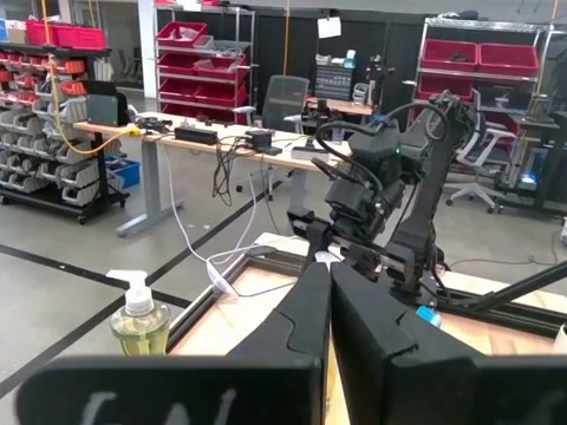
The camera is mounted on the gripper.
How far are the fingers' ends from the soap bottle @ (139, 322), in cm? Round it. 36
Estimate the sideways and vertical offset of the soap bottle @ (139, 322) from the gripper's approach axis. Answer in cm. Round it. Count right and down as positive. [-18, 19]
